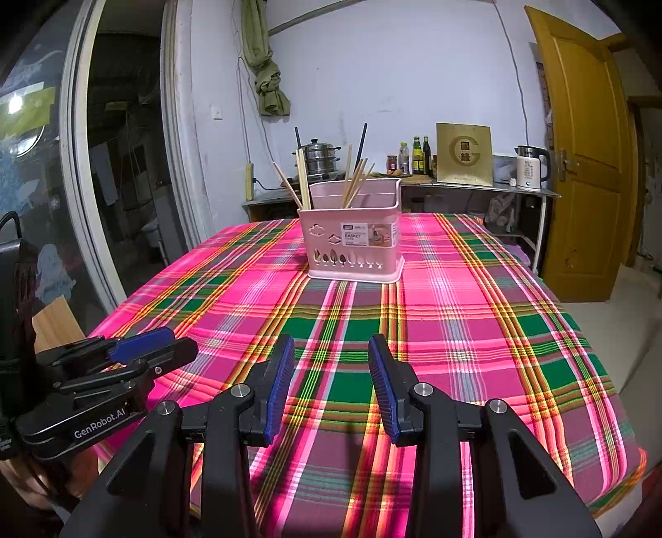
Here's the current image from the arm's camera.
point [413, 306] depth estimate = 300 millimeters
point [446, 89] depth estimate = 1173 millimeters
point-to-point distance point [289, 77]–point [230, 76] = 494 millimeters
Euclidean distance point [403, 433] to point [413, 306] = 252 millimeters
